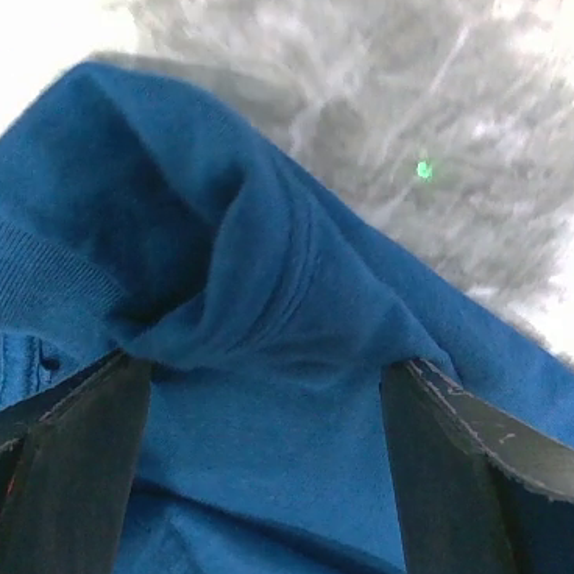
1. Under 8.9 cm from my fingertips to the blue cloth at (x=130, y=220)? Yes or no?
yes
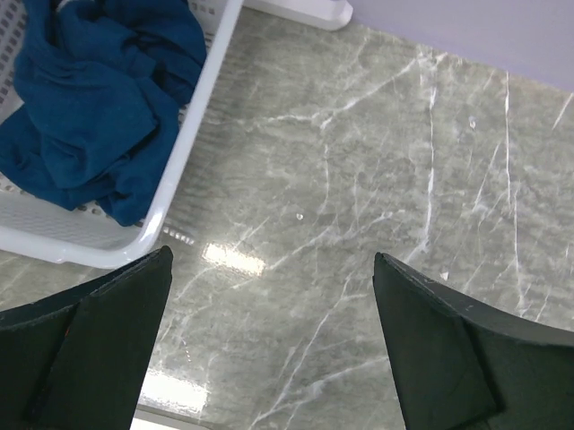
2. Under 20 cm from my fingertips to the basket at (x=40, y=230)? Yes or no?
no
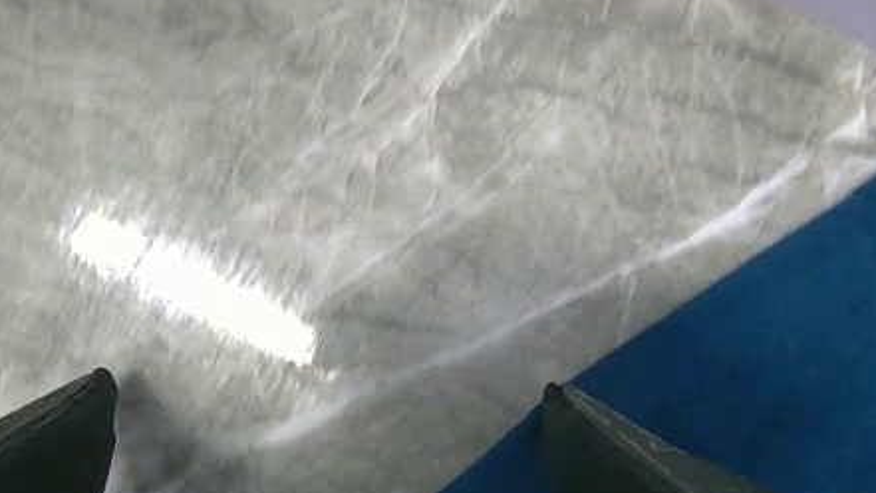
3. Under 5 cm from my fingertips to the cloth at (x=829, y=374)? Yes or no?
no
